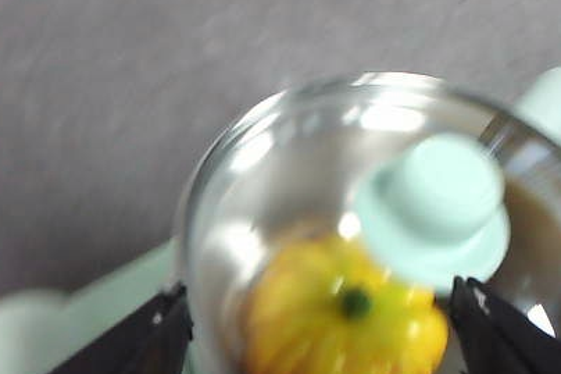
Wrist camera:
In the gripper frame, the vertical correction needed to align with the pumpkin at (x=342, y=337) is 3 inches down.
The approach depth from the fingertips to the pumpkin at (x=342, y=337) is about 3 inches.
